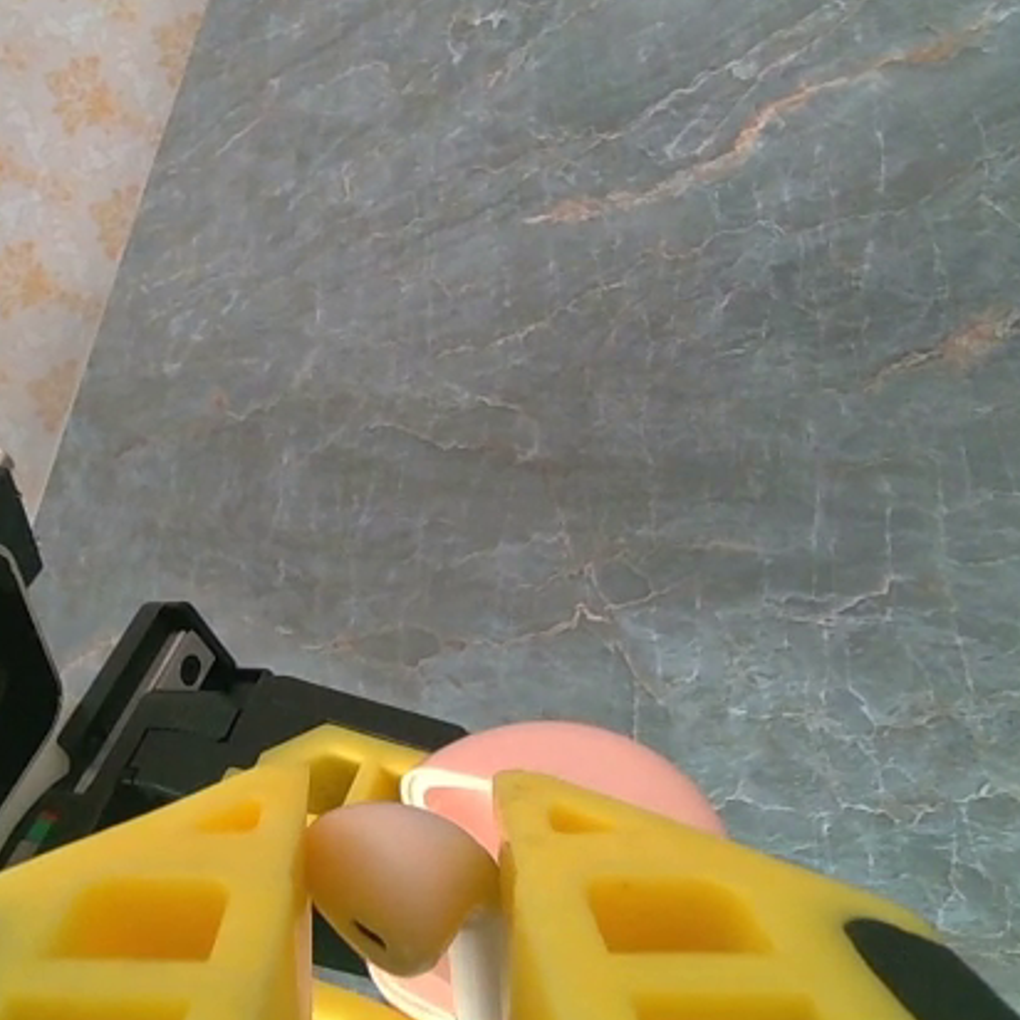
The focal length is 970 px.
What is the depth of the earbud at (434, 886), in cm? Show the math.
Real span ≈ 1.4 cm
Edge pixels: (378, 966), (471, 837)
Span in pixels = √((471 − 378)² + (966 − 837)²) = 159 px
Depth = focal length × real span / span in pixels = 970 × 1.4 / 159 = 8.5 cm
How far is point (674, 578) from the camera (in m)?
0.326
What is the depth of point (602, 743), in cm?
13.0
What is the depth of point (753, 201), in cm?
33.9
